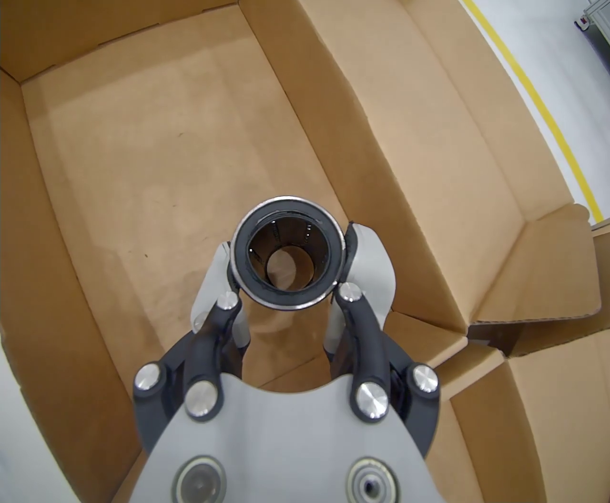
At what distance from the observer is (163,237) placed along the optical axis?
168 millimetres

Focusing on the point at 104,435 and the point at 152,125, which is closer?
the point at 104,435

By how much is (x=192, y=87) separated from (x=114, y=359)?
8.51 inches

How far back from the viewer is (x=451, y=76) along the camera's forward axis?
0.237 meters

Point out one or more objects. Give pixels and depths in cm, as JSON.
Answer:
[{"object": "metal cylindrical bearing", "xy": [288, 257], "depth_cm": 17.6}]

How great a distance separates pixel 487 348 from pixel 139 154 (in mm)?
268

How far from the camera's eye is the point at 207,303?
3.66 inches

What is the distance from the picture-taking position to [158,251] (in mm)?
167

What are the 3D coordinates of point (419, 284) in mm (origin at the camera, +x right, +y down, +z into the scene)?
(76, 25, 139)

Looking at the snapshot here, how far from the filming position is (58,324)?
4.98 inches

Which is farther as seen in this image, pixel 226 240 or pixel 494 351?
pixel 226 240

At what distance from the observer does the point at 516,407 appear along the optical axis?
12.5 cm

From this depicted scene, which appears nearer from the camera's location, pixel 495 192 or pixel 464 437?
pixel 464 437

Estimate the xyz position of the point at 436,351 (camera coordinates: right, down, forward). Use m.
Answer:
(0.074, 0.057, 0.116)

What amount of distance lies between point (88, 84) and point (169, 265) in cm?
16.6

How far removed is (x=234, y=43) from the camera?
19.0 cm

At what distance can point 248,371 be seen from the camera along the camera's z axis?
16.5 cm

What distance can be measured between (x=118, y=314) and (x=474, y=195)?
0.907 feet
